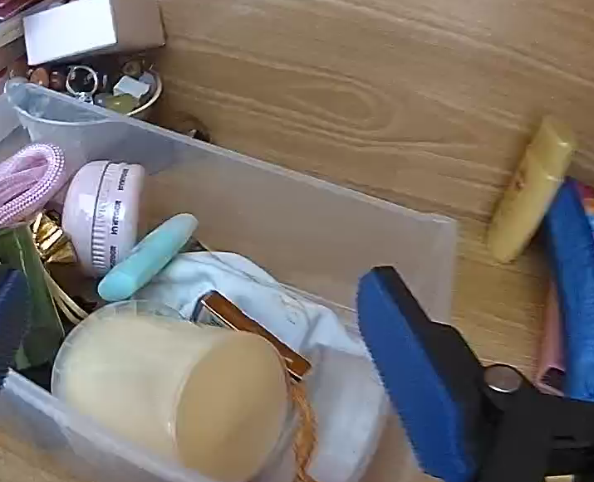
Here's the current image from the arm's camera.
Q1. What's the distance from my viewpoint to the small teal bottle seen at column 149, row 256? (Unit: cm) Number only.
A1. 21.3

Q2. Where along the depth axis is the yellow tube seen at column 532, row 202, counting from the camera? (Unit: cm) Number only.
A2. 31.4

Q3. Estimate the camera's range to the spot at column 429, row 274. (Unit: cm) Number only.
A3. 24.3

